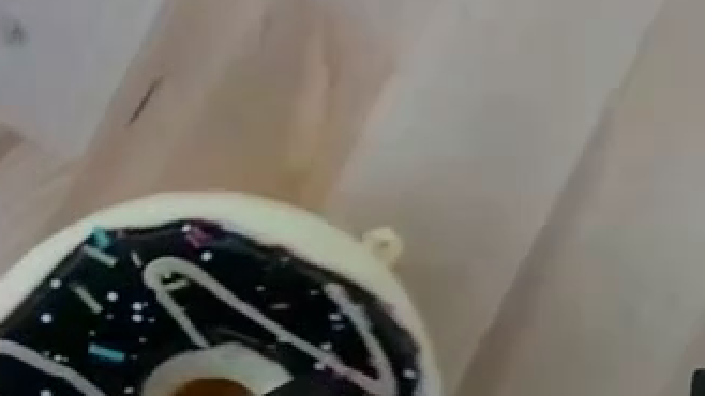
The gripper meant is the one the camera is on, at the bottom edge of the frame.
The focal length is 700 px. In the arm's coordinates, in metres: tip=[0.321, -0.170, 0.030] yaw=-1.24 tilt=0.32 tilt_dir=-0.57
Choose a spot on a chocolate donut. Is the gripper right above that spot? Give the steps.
Chocolate donut: at (163, 290)
Spot straight below the gripper: (451, 333)
Error right in the picture ≈ -0.053 m
Error up in the picture ≈ 0.017 m
Picture right, in the arm's axes = (cos(yaw), sin(yaw)) = (cos(-1.24), sin(-1.24)) = (0.325, -0.946)
Picture up, in the arm's axes = (-sin(yaw), cos(yaw)) = (0.946, 0.325)
Move = error right × picture right + error up × picture up = -0.053 × (0.325, -0.946) + 0.017 × (0.946, 0.325) = (-0.001, 0.056) m
Target = tip + move = (0.321, -0.170) + (-0.001, 0.056) = (0.320, -0.114) m
Length of the move = √((-0.001)² + 0.056²) = 0.056 m
Lined up (within 0.02 m)? 0.056 ≥ 0.02, so no
